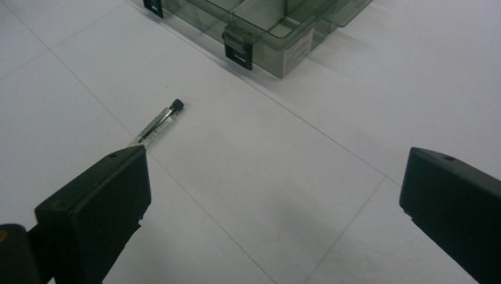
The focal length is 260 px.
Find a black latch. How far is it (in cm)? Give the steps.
Location: (236, 38)
Endpoints: (237, 27), (237, 62)
Apparent size = 62 - 27 = 35 px
Physical size ≈ 2.8 cm
Depth = focal length × physical size / apparent size = 260 × 2.8 / 35 = 20.8 cm
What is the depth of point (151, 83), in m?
0.218
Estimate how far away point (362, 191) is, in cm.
16.0
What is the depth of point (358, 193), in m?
0.160
